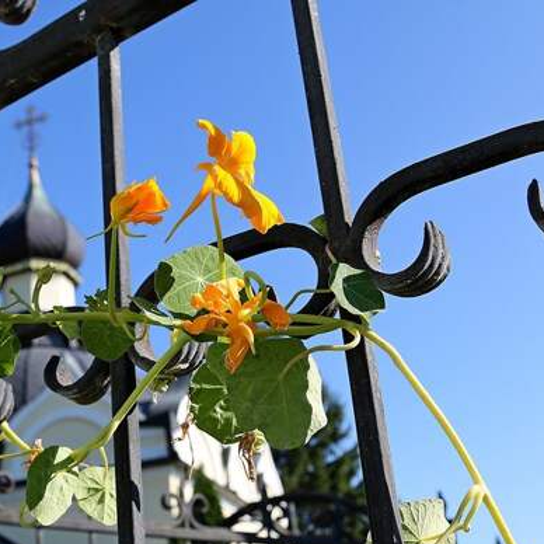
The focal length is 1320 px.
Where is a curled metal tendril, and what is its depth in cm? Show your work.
Location: (192, 349)
Endpoints: (60, 394), (324, 240)
Size in the image = √((324 - 60)² + (394 - 240)²) = 306 px
Physical size ≈ 17.2 cm
Distance from the camera = focal length × physical size / size in the image = 1320 × 17.2 / 306 = 74.2 cm
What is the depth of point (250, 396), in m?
0.689
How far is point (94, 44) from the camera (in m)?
0.863
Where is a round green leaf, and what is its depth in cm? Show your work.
Location: (271, 394)
Endpoints: (216, 344), (316, 432)
Size in the image = √((316 - 216)² + (432 - 344)²) = 133 px
Physical size ≈ 7.0 cm
Distance from the camera = focal length × physical size / size in the image = 1320 × 7.0 / 133 = 69.5 cm
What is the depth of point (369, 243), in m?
0.694
